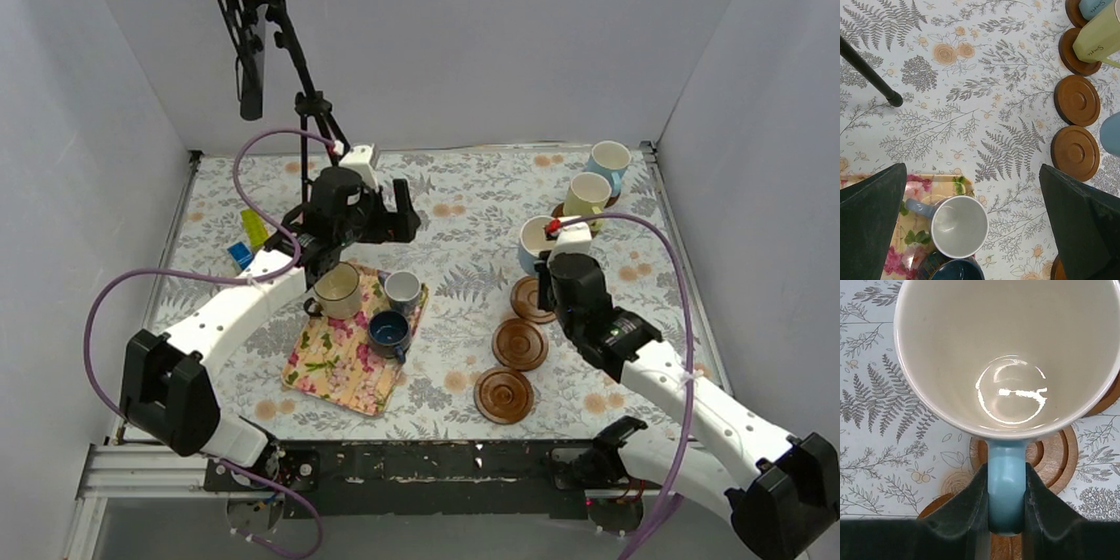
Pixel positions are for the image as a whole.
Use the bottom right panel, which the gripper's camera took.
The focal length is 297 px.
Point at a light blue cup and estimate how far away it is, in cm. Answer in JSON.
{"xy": [1010, 338], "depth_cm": 15.3}
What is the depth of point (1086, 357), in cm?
12.5
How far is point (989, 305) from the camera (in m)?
0.14
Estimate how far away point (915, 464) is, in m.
0.30
